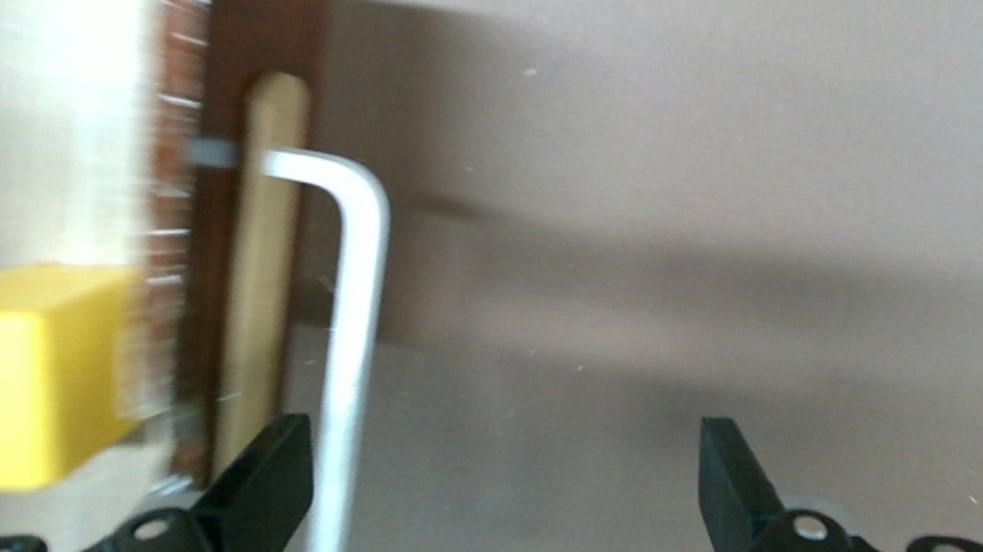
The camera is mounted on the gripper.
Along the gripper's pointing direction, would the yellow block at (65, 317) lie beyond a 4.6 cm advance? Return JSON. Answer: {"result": false}
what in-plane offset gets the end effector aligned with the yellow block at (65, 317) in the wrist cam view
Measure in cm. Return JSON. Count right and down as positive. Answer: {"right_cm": -12.5, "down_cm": -2.5}
